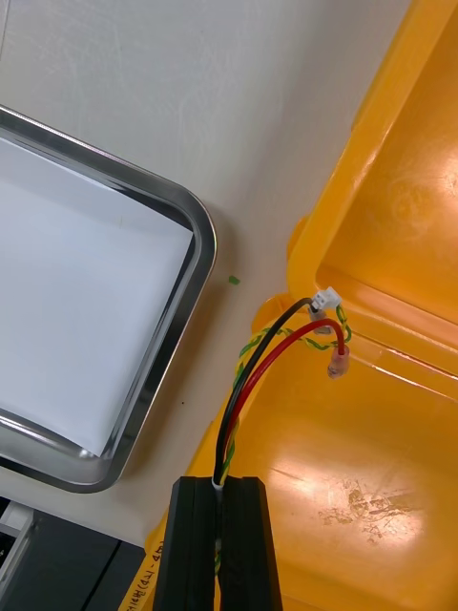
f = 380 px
- the surface at (60, 50) depth from viewpoint: 231 mm
- depth to the surface at (25, 427): 319 mm
- 3D dist the surface at (60, 50) to the surface at (210, 447): 265 mm
- the surface at (390, 435) z distance from camera: 303 mm
- camera-to-surface at (359, 548) distance: 341 mm
- distance from the surface at (47, 135) to the surface at (390, 435): 325 mm
